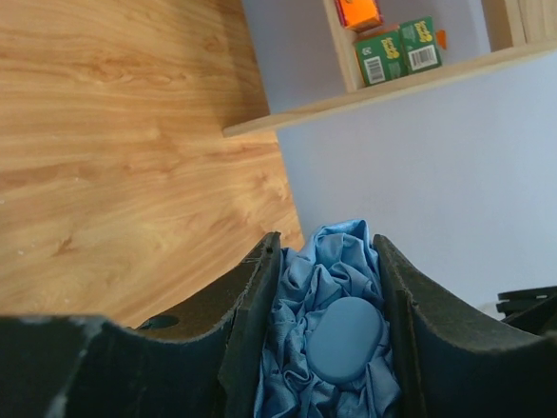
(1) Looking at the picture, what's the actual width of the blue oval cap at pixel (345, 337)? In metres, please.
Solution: Maybe 0.015 m.
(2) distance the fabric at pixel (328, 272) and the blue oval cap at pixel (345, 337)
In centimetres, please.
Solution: ~1.9 cm
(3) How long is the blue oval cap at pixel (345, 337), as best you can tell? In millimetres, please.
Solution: Looks like 21 mm.
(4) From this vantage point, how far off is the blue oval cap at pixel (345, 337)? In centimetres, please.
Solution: Close to 10.0 cm.
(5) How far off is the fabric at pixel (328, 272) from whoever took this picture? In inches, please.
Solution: About 4.5 in.
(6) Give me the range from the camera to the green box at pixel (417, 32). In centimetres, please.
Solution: About 56.3 cm from the camera.
